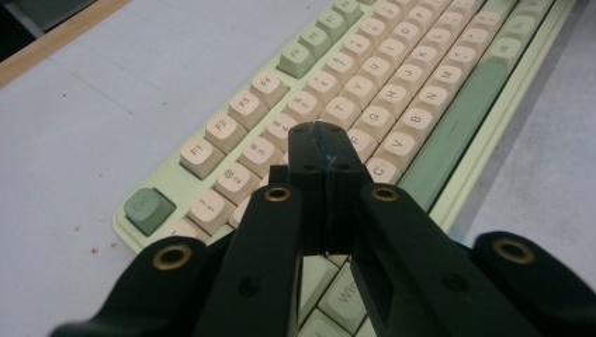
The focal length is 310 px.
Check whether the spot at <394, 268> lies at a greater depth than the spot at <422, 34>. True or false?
False
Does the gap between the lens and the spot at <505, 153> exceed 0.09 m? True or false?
True
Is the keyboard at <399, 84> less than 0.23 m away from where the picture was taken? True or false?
True
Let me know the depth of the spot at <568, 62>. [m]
0.199 m
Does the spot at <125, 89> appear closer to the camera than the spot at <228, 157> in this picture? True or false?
False
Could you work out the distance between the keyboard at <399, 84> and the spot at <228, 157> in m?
0.106 m
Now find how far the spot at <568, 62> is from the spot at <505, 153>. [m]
0.090 m
